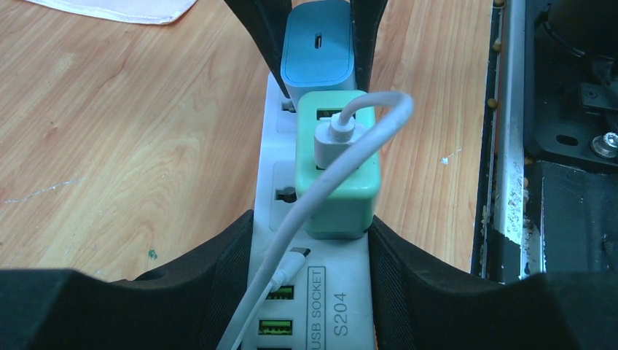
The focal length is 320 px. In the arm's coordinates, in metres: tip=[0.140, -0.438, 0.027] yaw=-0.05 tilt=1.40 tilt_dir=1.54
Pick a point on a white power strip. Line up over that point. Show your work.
White power strip: at (329, 310)
Where the gripper would land: (313, 217)
Gap right in the picture ≈ 0.008 m
Gap up in the picture ≈ -0.043 m
Picture right, in the arm's axes = (cos(yaw), sin(yaw)) = (cos(-0.05), sin(-0.05)) = (0.999, -0.050)
Picture up, in the arm's axes = (-sin(yaw), cos(yaw)) = (0.050, 0.999)
Move = gap right × picture right + gap up × picture up = 0.008 × (0.999, -0.050) + (-0.043) × (0.050, 0.999) = (0.006, -0.043) m
Target = tip + move = (0.140, -0.438) + (0.006, -0.043) = (0.146, -0.481) m
Distance to move = √(0.006² + (-0.043)²) = 0.043 m
Lined up before moving (within 0.02 m)? 0.043 ≥ 0.02, so no
